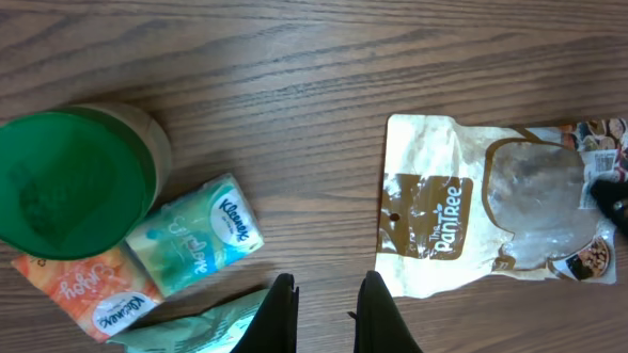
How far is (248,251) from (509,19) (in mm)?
261

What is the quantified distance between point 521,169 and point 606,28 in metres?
0.138

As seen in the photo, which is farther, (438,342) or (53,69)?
(438,342)

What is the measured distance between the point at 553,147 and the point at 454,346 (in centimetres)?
20.3

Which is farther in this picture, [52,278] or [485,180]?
[485,180]

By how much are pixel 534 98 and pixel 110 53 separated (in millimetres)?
319

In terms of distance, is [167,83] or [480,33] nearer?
[167,83]

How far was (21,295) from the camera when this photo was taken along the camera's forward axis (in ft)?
0.750

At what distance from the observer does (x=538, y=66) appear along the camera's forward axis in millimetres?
282

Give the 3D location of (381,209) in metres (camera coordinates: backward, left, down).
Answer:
(-0.278, -0.054, 0.026)

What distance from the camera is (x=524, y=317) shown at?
0.348m

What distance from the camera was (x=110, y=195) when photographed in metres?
0.148

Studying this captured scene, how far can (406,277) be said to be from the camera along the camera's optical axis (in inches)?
11.72

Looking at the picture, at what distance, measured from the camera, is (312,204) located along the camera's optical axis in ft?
0.864

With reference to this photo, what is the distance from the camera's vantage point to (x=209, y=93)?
8.92 inches

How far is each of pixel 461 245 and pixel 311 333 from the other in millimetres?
148

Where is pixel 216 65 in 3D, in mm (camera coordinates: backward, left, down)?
(-223, 64, -72)

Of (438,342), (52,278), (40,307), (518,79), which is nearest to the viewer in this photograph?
(52,278)

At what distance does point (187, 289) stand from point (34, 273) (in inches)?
3.69

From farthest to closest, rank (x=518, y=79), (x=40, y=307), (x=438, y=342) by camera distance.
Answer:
1. (x=438, y=342)
2. (x=518, y=79)
3. (x=40, y=307)

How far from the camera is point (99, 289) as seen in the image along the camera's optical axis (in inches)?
8.18

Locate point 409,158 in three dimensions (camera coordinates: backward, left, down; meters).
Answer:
(-0.270, -0.074, -0.014)

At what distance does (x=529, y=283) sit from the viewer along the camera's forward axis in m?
0.338
